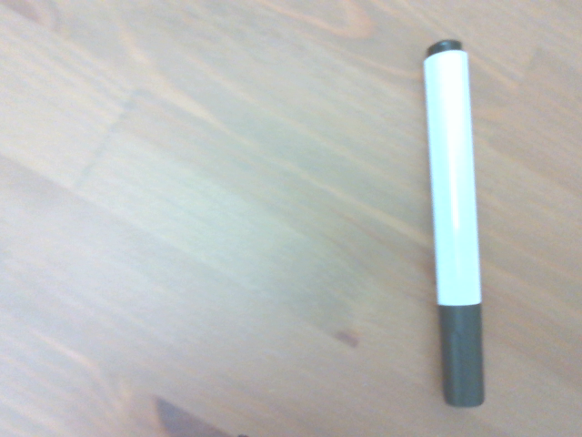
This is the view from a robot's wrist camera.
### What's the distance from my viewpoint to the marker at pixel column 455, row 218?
19.7 centimetres

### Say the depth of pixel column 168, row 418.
19.0 centimetres

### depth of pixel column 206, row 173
20.0 centimetres

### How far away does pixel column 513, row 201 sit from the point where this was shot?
21.1 centimetres

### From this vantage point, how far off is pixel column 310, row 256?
20.1 centimetres

